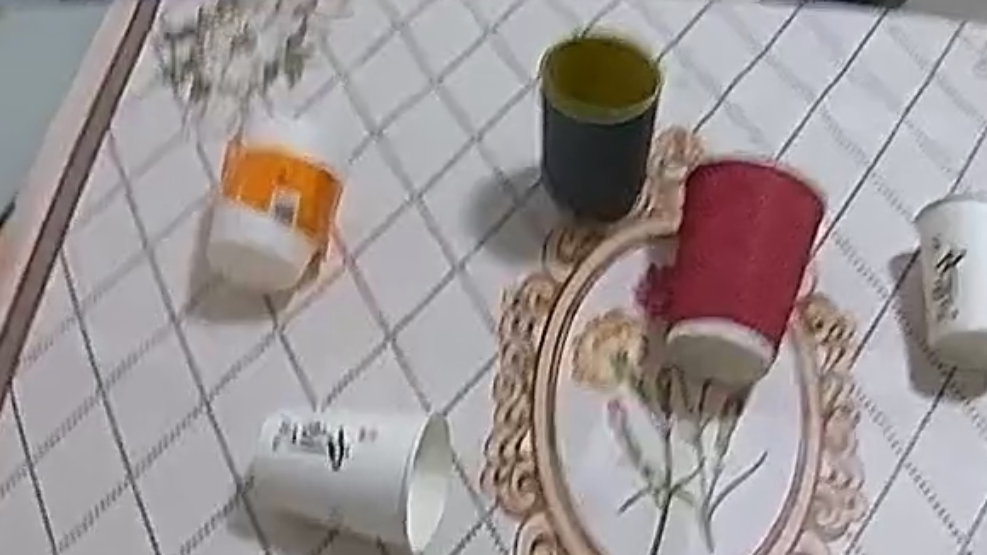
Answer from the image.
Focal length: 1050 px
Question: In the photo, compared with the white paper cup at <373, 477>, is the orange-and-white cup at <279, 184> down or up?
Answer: up

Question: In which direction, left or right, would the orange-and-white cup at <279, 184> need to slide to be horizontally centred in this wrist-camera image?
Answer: right

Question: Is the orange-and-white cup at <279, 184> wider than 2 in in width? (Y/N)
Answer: Y

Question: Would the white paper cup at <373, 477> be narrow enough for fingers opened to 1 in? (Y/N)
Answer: N

